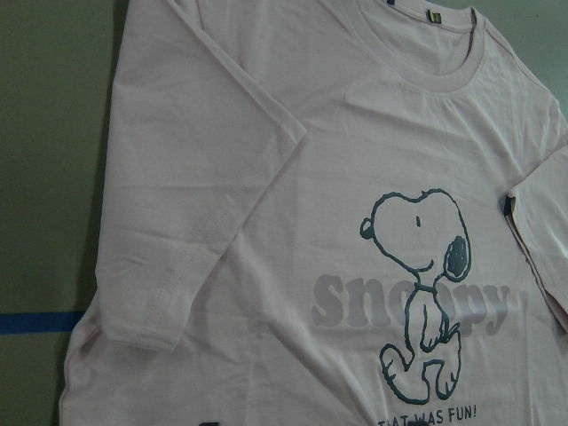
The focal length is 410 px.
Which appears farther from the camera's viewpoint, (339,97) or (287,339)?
(339,97)

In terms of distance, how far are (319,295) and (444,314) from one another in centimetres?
12.3

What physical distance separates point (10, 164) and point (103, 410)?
0.444 feet

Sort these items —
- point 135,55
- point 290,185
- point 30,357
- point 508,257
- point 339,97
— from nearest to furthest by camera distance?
1. point 30,357
2. point 135,55
3. point 290,185
4. point 339,97
5. point 508,257

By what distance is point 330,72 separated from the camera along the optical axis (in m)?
0.318

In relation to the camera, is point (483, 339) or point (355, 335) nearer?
point (355, 335)

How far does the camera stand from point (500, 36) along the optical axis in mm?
437

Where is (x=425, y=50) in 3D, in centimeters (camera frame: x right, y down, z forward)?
(12.8, -15.0, 37.5)

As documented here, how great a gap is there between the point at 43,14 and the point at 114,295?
16.0 centimetres

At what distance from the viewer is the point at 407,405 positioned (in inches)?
12.19

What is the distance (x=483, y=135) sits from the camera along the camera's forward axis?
39.9 cm

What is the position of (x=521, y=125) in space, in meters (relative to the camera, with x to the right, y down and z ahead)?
(0.249, -0.095, 0.433)

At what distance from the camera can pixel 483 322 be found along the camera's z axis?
1.183 feet

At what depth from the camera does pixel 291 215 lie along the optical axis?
28.4 cm

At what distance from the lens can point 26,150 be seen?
0.215m

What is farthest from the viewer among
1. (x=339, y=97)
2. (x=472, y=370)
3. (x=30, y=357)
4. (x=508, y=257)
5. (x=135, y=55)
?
(x=508, y=257)

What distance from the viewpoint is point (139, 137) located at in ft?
0.796

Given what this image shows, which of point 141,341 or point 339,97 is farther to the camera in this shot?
point 339,97

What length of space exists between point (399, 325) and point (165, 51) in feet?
0.833

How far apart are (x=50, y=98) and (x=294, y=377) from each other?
0.219m

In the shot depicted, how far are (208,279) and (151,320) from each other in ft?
0.137

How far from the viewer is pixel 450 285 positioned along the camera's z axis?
34.8cm

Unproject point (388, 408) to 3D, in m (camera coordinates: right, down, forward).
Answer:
(0.075, 0.141, 0.300)
